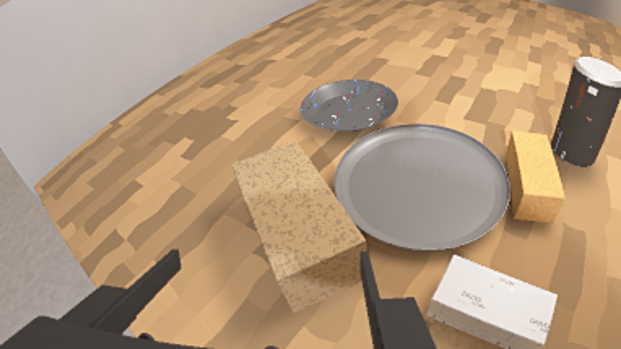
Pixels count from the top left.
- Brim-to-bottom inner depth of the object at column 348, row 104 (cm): 1.5 centimeters
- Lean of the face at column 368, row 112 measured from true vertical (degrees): 89°
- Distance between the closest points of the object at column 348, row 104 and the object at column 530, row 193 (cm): 15.0 centimeters
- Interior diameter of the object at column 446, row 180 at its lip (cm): 18.5 centimeters
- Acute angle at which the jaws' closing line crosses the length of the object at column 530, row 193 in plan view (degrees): 74°
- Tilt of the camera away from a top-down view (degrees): 48°
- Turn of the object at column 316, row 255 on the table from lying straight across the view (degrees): 67°
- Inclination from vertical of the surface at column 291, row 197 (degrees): 90°
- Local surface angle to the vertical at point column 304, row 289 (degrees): 0°
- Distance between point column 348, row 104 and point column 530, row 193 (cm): 28.6 centimeters
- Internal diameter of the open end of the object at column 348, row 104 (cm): 13.3 centimeters
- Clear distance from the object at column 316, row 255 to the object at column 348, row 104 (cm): 7.4 centimeters
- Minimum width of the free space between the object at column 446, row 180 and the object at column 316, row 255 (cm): 1.2 centimeters
